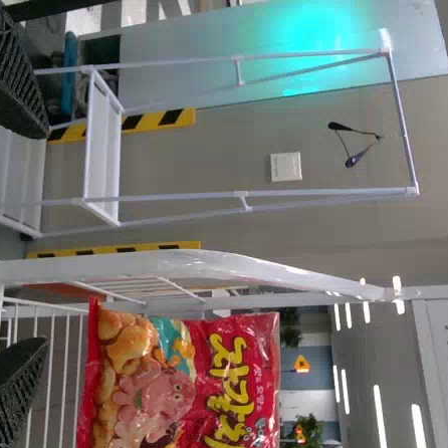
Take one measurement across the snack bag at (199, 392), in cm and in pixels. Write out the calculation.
Real span ≈ 20.3 cm
Endpoints: (84, 390), (276, 394)
Span in the image = √((276 - 84)² + (394 - 390)²) = 192 px
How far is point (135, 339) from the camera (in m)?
0.387
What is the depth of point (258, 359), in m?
0.433
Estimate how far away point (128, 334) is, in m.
0.389
